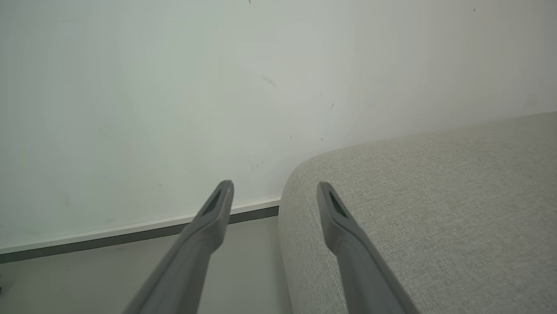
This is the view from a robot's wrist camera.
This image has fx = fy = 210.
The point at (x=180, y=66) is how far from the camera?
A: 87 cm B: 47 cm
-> B
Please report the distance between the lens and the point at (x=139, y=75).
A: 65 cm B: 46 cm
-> B
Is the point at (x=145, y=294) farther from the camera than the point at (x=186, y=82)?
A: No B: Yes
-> A
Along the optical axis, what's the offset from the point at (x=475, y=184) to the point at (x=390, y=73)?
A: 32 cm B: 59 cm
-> A
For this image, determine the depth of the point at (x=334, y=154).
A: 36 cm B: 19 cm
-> A
